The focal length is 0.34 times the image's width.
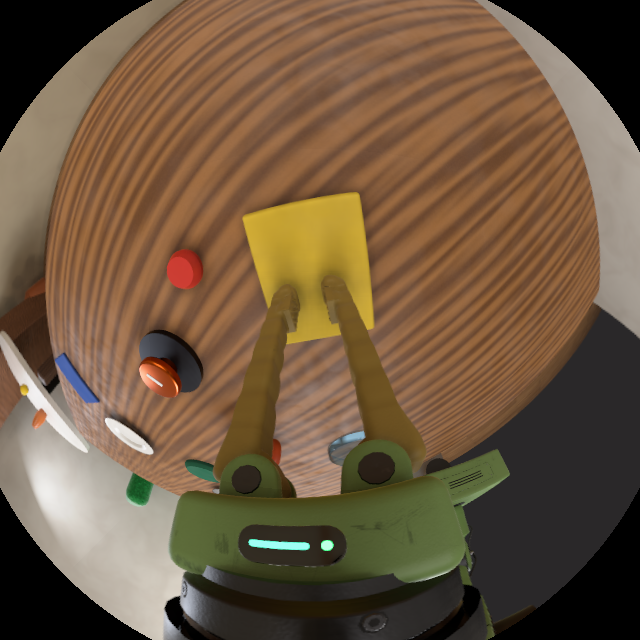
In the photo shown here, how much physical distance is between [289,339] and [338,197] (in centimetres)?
12.8

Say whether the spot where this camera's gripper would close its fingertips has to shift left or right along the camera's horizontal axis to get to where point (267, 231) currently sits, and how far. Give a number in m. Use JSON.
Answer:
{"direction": "left", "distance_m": 0.032}

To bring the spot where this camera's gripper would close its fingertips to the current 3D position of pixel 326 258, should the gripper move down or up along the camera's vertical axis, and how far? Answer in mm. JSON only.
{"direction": "up", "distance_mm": 28}

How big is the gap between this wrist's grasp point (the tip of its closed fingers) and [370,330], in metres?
0.072

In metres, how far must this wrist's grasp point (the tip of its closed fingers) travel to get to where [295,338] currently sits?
0.046

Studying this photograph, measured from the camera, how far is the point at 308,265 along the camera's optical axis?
0.541 feet

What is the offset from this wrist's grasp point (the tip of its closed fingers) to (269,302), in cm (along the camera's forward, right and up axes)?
(0.6, -3.5, -0.5)

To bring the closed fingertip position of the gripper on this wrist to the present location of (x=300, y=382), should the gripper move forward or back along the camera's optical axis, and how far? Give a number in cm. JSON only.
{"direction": "forward", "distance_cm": 6.3}

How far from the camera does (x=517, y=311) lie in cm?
20.5

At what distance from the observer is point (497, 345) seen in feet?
0.754

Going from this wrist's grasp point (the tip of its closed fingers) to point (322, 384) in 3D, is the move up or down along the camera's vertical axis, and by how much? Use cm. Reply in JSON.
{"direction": "down", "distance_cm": 9.2}

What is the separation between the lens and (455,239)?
0.163 meters

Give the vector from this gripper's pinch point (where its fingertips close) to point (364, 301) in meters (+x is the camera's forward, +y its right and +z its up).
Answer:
(0.010, 0.045, -0.004)

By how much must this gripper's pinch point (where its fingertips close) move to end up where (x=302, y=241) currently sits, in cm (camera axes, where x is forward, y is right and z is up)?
(-1.7, -0.5, 3.9)

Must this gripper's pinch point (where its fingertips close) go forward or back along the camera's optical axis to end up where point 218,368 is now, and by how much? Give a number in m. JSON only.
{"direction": "forward", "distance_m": 0.049}

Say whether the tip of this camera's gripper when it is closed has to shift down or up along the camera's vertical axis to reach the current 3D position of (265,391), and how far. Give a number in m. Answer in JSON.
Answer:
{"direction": "down", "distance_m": 0.048}

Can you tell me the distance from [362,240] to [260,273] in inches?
3.29

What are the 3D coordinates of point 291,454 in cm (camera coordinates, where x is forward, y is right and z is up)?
(32.2, -4.9, -23.1)

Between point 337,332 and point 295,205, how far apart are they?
113 millimetres

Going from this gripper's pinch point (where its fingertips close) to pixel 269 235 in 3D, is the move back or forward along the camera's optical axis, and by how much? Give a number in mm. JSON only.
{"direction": "back", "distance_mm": 21}
